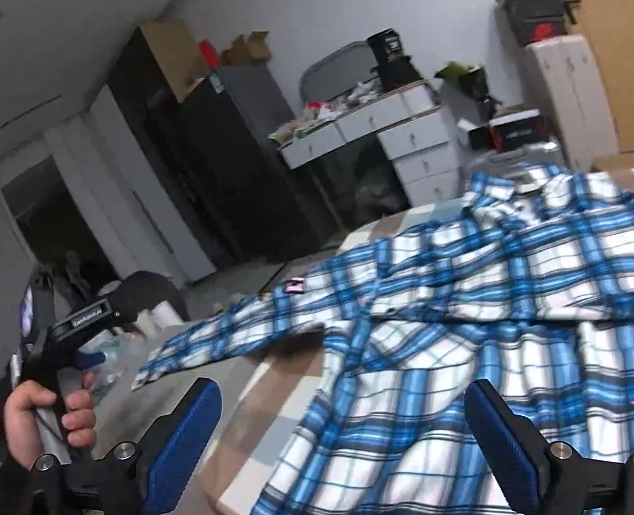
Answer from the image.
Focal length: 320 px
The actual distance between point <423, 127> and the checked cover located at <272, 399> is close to 4.6 feet.
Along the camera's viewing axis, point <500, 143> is 3.4 feet out.
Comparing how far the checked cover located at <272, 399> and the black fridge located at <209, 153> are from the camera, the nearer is the checked cover.
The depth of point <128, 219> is 9.0 feet.
